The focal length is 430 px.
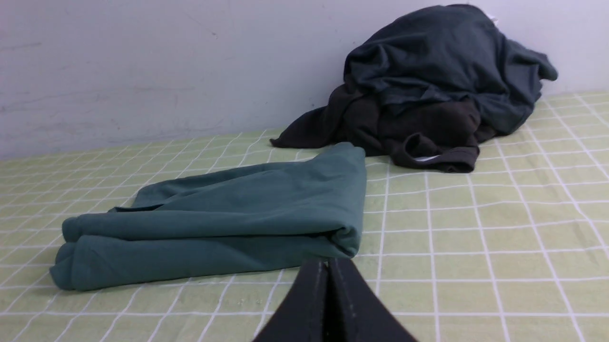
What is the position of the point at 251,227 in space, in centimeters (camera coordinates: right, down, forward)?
(-6.1, 4.9, 42.9)

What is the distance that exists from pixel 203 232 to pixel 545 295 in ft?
1.04

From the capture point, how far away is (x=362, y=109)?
25.29 inches

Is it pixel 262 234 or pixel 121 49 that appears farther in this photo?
pixel 121 49

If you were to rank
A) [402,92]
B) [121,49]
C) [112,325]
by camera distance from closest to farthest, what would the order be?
1. [112,325]
2. [402,92]
3. [121,49]

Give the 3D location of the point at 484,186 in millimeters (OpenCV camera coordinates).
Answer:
(205, 9, 520)

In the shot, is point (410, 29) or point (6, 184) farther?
point (6, 184)

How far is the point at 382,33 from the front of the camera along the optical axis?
664 mm

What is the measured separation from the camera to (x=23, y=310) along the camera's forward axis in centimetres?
47.6

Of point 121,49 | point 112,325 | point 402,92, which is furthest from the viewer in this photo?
point 121,49

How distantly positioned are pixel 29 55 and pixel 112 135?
20.8 centimetres

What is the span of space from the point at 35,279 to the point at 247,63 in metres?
0.47

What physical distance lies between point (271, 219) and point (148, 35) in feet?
1.70

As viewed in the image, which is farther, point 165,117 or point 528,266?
point 165,117

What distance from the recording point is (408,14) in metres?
0.65

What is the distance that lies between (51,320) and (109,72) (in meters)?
0.53

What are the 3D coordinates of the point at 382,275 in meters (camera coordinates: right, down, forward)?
(0.065, 0.091, 0.405)

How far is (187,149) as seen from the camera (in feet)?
2.68

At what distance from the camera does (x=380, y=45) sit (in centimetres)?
64.4

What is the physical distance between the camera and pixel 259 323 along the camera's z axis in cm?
37.6

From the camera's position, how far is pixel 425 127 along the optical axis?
60.0 cm

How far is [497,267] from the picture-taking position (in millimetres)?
391

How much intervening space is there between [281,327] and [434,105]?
55.9 cm
